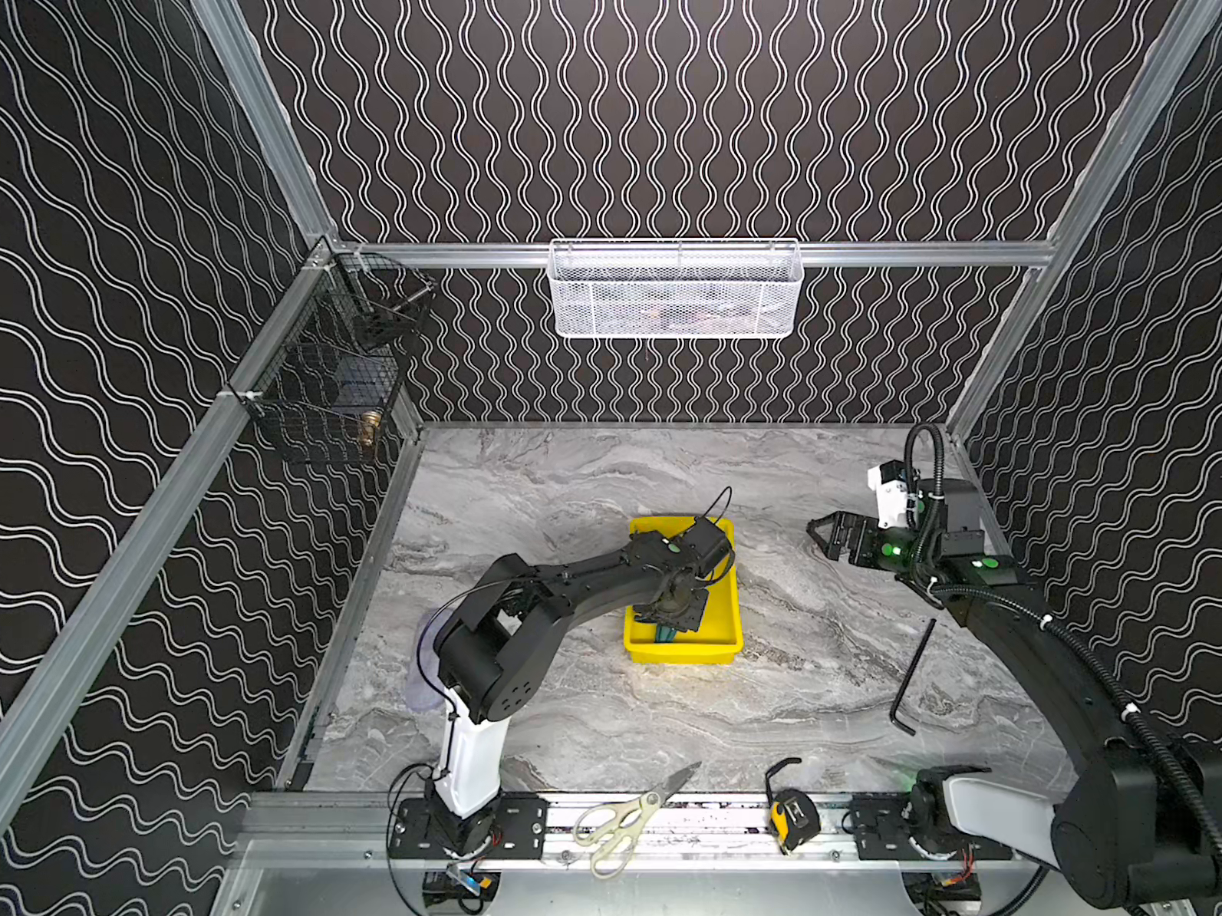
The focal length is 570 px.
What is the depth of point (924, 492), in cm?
65.8
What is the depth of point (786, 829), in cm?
73.4
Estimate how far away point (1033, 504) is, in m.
1.022
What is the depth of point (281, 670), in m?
0.841
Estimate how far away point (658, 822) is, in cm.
77.0
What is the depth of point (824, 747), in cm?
82.6
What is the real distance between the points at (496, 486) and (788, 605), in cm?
59.8
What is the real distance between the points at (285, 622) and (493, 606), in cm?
54.3
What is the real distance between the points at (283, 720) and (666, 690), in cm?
56.9
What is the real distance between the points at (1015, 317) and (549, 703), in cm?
103.9
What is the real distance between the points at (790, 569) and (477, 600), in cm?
63.2
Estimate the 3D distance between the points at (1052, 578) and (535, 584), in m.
0.896
